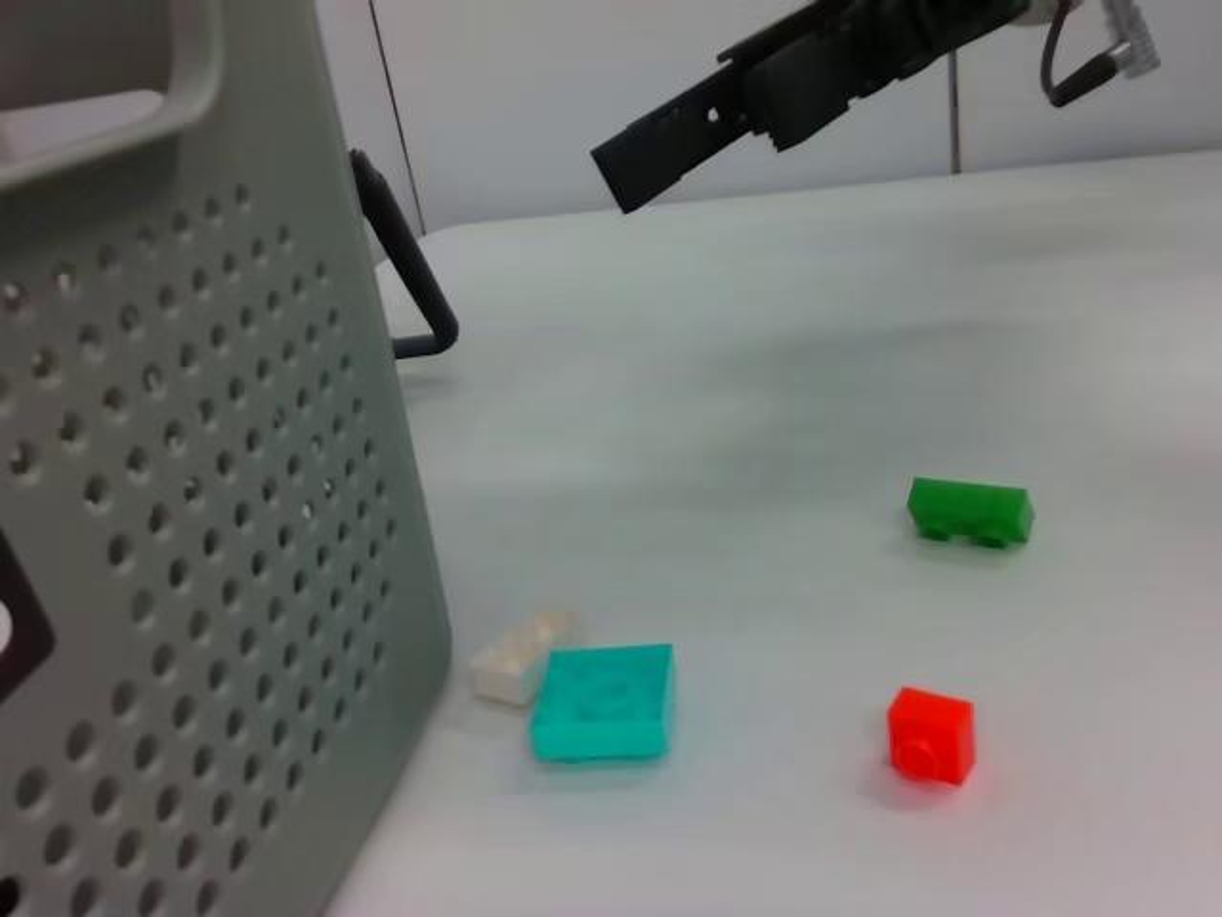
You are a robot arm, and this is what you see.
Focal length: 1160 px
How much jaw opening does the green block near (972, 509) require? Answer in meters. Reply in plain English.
The green block near (972, 509) has a width of 0.017 meters.
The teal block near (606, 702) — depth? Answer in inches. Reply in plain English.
The z-distance from the camera to the teal block near (606, 702) is 11.0 inches.
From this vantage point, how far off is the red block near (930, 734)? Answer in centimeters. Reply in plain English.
The estimated depth of the red block near (930, 734) from the camera is 24.8 centimeters.
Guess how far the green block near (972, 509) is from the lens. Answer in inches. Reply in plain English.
Along the camera's viewing axis, the green block near (972, 509) is 13.0 inches out.
